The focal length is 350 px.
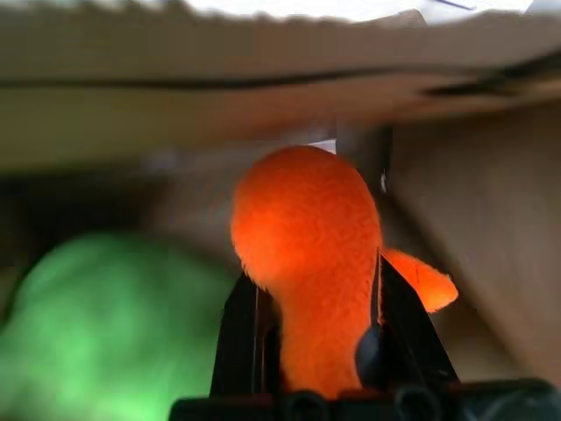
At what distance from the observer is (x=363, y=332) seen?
2.59 inches

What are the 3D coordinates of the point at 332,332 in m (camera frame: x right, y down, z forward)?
(0.010, 0.023, 0.064)

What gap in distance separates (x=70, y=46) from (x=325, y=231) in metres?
0.062

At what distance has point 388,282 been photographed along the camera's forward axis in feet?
0.257

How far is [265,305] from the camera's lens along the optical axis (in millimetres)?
74

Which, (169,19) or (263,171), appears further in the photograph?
(263,171)

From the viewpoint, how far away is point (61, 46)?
0.064m

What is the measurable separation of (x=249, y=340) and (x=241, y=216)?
1.12 inches

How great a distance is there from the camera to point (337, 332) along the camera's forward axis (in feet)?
0.210

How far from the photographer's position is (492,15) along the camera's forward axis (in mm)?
77

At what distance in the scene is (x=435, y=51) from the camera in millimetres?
92

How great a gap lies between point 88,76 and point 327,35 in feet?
0.183

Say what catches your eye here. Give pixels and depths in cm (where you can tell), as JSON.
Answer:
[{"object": "green toy", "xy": [106, 324]}, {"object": "orange toy", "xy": [303, 254], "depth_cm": 7.2}]

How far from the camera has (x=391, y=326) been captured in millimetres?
71

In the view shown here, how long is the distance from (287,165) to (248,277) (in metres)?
0.028

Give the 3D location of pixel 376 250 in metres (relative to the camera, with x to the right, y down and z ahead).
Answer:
(0.023, 0.009, 0.079)
